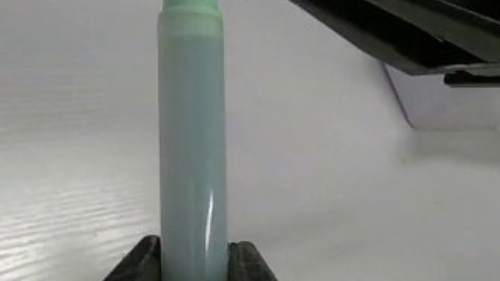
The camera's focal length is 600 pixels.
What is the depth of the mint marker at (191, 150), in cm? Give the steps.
True span ≈ 1.4 cm
Edges: (160, 150), (225, 150)
Span in pixels = 225 - 160 = 65 px
Depth = focal length · true span / span in pixels = 600 · 1.4 / 65 = 12.9 cm
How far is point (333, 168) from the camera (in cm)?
43.6
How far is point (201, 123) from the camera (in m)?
0.131
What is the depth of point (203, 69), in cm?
13.2
